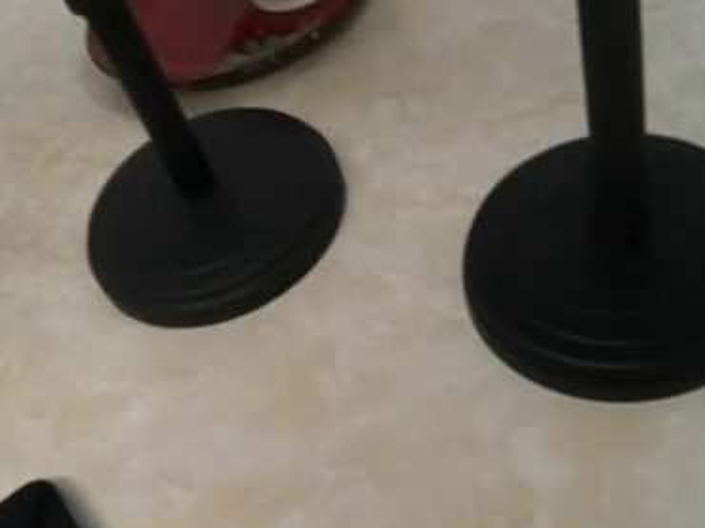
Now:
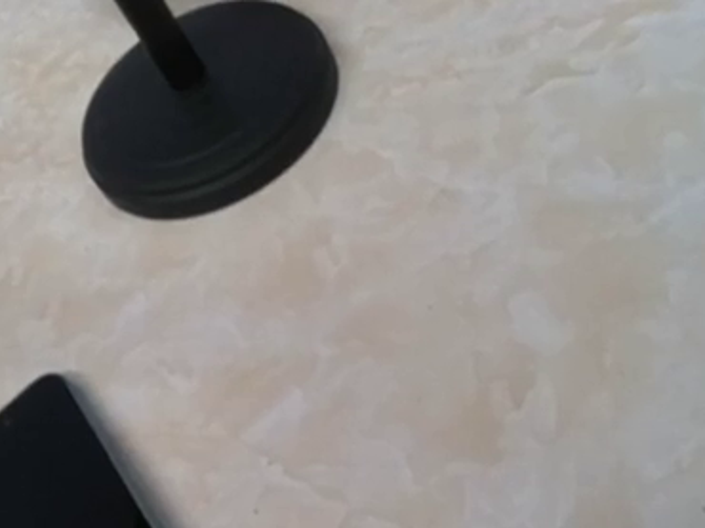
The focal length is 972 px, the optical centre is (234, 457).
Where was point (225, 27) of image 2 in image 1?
[235, 136]
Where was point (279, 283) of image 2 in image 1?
[281, 401]
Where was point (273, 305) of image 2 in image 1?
[275, 424]
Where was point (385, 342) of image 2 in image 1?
[386, 469]
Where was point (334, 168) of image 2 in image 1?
[339, 288]
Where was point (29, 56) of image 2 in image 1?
[32, 144]
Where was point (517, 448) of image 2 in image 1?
out of view
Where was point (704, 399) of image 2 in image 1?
out of view
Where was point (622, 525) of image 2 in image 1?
out of view
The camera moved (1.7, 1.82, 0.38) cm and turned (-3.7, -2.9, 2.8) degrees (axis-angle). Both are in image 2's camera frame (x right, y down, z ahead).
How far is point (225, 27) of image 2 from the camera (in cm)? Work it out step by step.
In image 1: (235, 136)
Lens distortion: too large to triangulate
Depth ~ 38.9 cm
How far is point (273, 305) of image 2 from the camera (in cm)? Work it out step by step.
In image 1: (275, 424)
Lens distortion: small
With the camera's turn undone = (275, 424) rotated by (3.7, 2.9, -2.8) degrees = (321, 358)
Shift in y = 358 - 305 = 53 px
Pixels from centre = 358 - 457 = -99 px
Depth = (focal length * move down - pixels from centre * move ahead) / shift = (972 * 1.82 - (-99) * 0.38) / 53 = (1769.04 - (-37.62)) / 53 = 1806.66 / 53 = 34.1 cm
